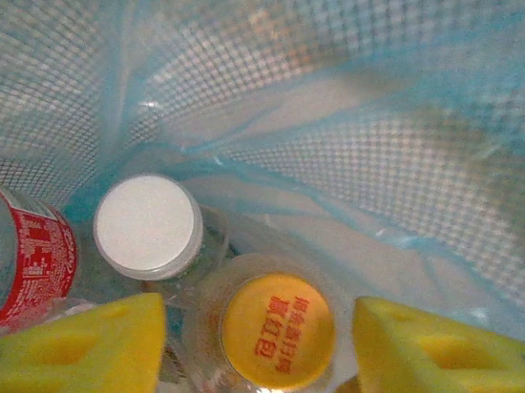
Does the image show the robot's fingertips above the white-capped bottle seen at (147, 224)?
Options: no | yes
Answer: no
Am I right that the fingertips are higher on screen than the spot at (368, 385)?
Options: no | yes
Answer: yes
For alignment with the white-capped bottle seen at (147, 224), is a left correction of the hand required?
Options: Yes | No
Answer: Yes
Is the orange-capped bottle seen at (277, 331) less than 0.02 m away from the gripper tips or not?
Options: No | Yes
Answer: Yes
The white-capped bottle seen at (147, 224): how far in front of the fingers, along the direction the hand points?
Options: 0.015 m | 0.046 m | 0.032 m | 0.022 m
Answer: 0.046 m
